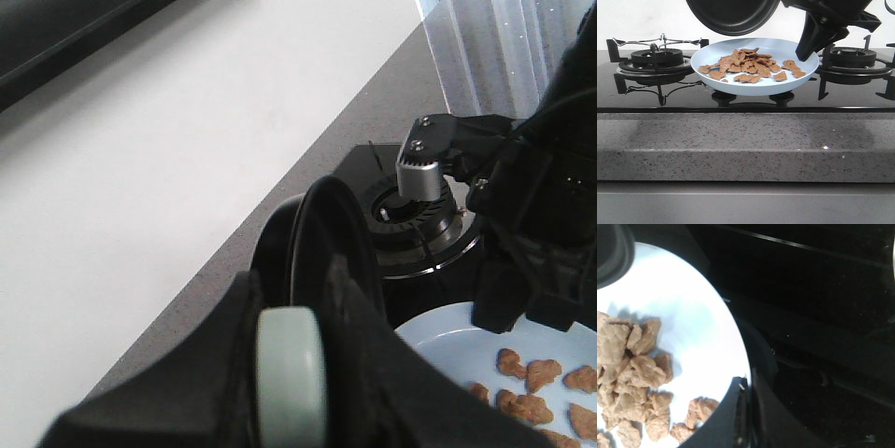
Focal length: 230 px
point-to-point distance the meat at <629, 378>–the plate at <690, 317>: 5.4 centimeters
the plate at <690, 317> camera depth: 13.6 centimeters
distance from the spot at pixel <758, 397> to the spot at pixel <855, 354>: 10.9 centimeters
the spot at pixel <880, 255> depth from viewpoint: 17.7 centimeters
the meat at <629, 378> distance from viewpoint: 14.2 centimeters
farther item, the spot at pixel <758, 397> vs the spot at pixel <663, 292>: The spot at pixel <663, 292>
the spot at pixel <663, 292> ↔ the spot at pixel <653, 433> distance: 8.9 centimeters
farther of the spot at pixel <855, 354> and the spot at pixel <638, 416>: The spot at pixel <855, 354>
